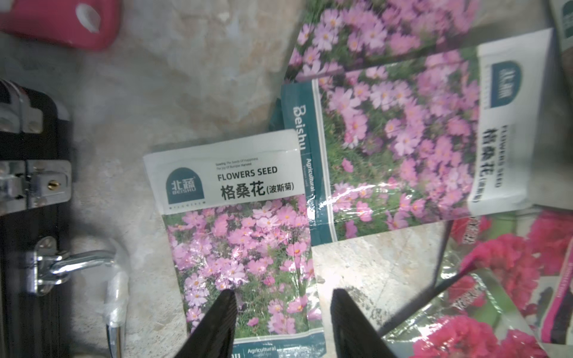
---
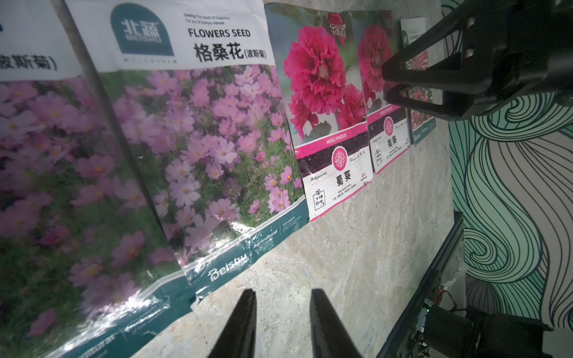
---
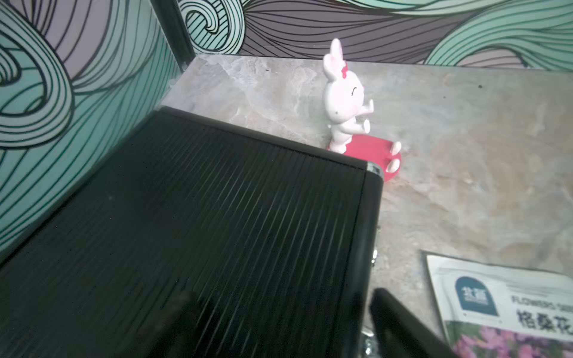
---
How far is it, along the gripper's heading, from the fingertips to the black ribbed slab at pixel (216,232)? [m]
Something like 0.036m.

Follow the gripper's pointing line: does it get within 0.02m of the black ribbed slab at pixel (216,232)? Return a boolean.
False

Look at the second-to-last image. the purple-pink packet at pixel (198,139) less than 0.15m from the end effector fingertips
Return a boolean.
True

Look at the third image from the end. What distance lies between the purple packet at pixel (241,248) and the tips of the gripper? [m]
Around 0.069m to the purple packet at pixel (241,248).

